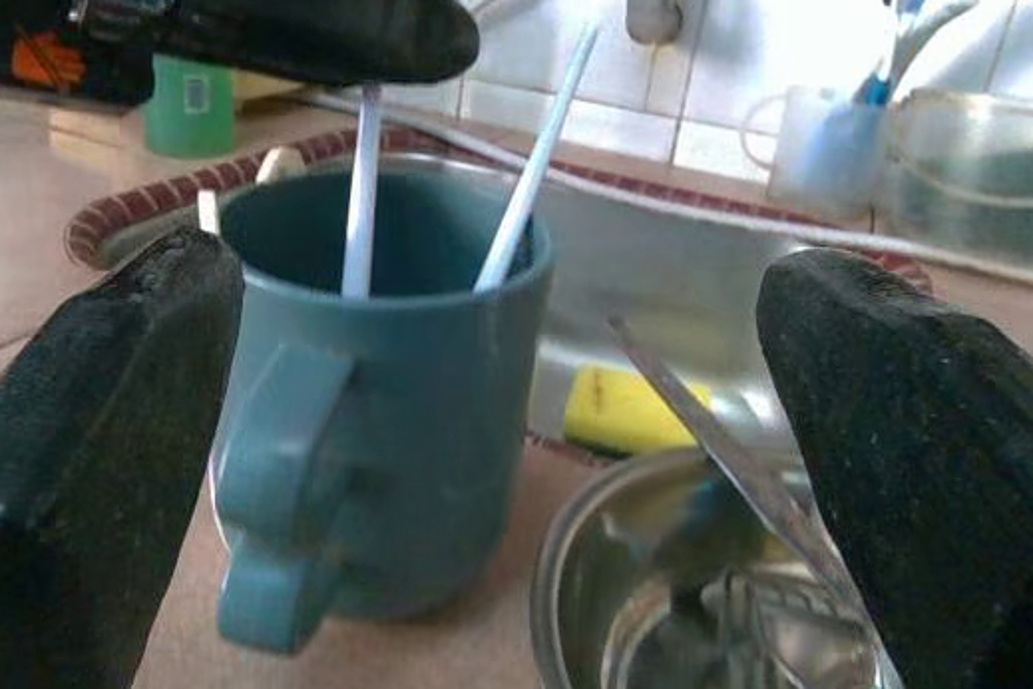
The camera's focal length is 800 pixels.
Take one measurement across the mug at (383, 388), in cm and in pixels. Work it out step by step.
Actual size ≈ 11.1 cm
Opposite edges: (379, 620), (387, 166)
Apparent size = √((387 − 379)² + (620 − 166)²) = 454 px
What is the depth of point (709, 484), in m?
0.219
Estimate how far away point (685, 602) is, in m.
0.200
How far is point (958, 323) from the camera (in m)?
0.072
